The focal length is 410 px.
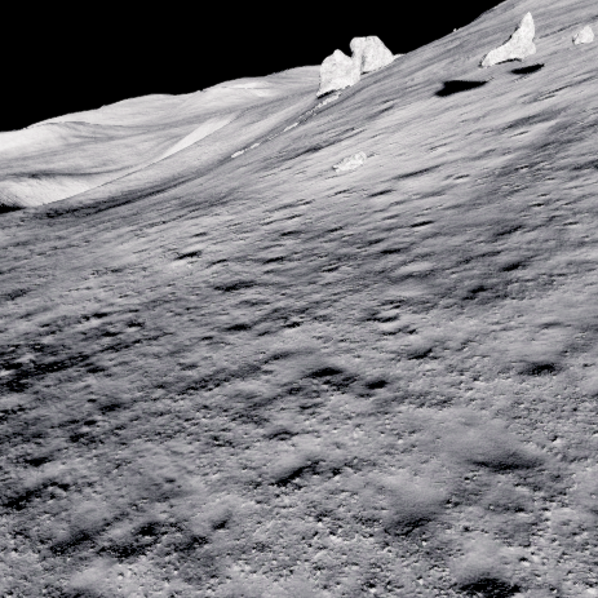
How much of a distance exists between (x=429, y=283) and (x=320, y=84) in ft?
216

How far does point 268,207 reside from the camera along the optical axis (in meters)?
23.6

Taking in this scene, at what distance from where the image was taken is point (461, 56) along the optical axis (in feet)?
138

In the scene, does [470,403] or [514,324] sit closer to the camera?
[470,403]

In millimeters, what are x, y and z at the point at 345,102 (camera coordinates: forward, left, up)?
(46017, -5004, 21869)

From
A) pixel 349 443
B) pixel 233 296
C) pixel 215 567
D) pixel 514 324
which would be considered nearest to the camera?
pixel 215 567

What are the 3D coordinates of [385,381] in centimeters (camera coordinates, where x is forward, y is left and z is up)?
(908, -182, -176)

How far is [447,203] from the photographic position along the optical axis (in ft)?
53.7

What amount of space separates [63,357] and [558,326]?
47.5 ft

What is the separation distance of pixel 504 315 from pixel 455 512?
517cm

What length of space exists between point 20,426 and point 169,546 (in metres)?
6.72

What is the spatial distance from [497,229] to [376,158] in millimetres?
12594

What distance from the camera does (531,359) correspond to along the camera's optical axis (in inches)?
339

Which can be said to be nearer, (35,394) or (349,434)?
(349,434)

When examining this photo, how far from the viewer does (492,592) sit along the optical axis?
5.33m

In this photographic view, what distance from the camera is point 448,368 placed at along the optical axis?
896 cm

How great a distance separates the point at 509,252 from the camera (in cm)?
1228

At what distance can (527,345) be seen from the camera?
896 cm

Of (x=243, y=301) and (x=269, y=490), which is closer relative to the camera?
(x=269, y=490)

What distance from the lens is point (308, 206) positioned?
70.5 feet

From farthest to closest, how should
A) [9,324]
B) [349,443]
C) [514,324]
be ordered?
[9,324]
[514,324]
[349,443]

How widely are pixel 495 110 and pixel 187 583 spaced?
26.2 metres

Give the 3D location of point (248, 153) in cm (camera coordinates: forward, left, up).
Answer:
(4257, 538, 1530)
